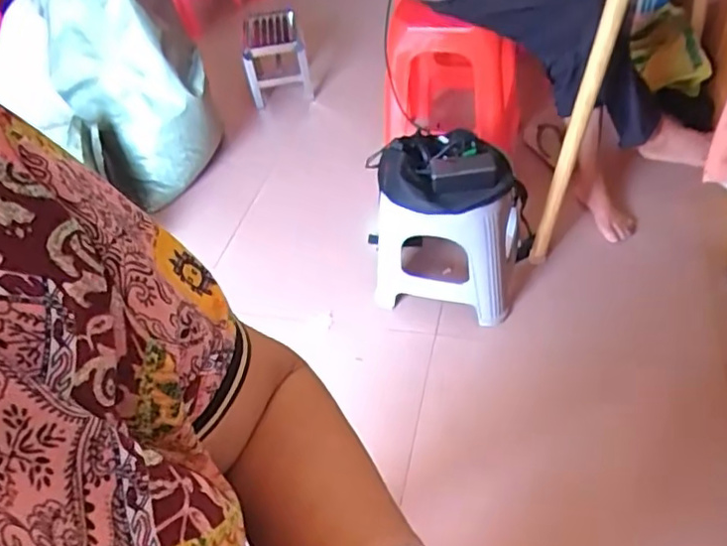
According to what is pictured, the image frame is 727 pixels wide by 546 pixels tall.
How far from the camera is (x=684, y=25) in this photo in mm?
1691

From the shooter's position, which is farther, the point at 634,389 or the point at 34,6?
the point at 34,6

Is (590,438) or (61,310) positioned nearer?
(61,310)

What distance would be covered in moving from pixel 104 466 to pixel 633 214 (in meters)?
1.480

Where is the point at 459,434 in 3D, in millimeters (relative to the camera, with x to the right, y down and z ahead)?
(214, 357, 1309)

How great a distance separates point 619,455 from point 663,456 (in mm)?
81

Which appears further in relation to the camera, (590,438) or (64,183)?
(590,438)

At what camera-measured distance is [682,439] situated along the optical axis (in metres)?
1.073

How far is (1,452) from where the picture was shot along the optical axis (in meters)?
0.192

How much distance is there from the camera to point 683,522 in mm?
1013

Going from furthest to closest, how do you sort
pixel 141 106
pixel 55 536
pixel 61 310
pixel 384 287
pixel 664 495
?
pixel 141 106 > pixel 384 287 > pixel 664 495 > pixel 61 310 > pixel 55 536

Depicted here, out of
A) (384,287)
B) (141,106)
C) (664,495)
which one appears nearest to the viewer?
(664,495)

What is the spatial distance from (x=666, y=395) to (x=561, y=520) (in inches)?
12.56

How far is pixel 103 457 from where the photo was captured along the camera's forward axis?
0.212 meters

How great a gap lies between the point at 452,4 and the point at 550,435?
35.60 inches

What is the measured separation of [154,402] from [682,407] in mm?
1120

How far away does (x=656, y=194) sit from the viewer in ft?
4.738

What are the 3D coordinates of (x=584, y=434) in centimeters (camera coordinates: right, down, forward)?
(44.7, 32.6, 117.9)

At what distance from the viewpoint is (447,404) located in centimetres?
132.7

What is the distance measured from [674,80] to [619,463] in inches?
42.62

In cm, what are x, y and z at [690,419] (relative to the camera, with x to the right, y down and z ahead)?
(61.6, 27.5, 108.4)

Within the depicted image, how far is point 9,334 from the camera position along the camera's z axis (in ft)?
0.669

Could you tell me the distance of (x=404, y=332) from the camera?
1376 millimetres
